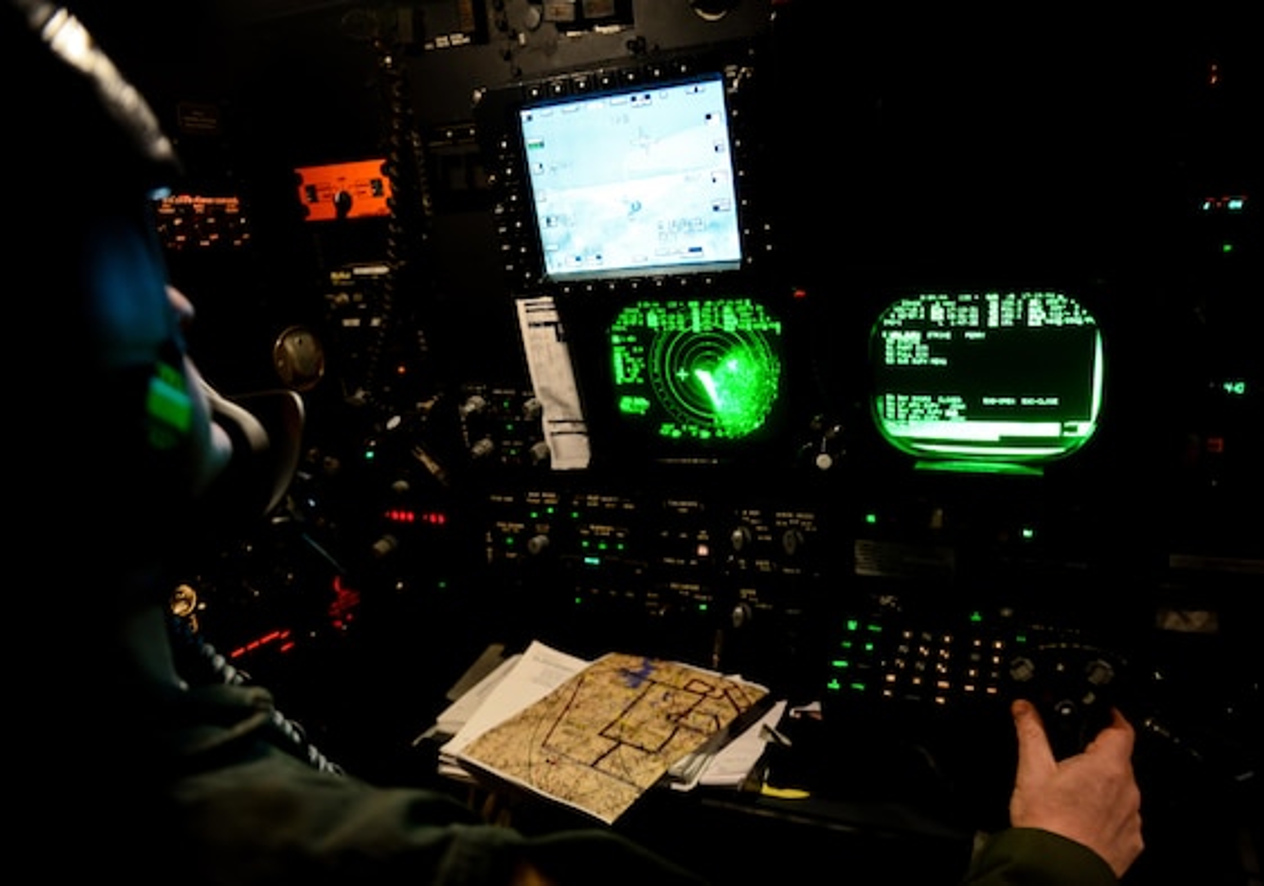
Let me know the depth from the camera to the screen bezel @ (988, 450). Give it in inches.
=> About 40.1 in.
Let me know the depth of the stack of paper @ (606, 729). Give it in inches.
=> About 42.9 in.
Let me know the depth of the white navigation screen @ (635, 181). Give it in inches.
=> About 42.2 in.
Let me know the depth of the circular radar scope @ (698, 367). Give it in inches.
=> About 45.2 in.
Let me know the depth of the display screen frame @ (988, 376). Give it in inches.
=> About 39.5 in.
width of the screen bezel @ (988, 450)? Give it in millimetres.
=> About 205 mm.
